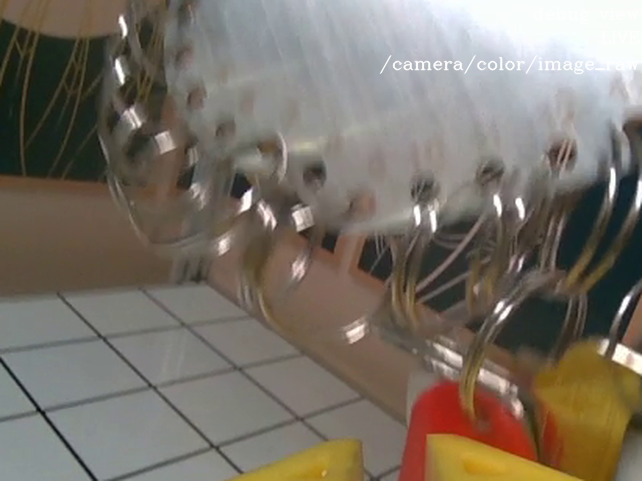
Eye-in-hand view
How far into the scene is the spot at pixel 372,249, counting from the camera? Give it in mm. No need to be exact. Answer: About 719 mm.
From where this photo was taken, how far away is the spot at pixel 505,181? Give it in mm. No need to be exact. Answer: About 83 mm.
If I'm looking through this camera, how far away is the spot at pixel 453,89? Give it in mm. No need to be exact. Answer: About 87 mm.
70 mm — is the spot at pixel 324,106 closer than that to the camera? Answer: No.
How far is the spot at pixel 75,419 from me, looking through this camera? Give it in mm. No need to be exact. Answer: About 522 mm.
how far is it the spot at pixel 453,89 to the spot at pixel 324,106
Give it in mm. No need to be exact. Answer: About 21 mm.
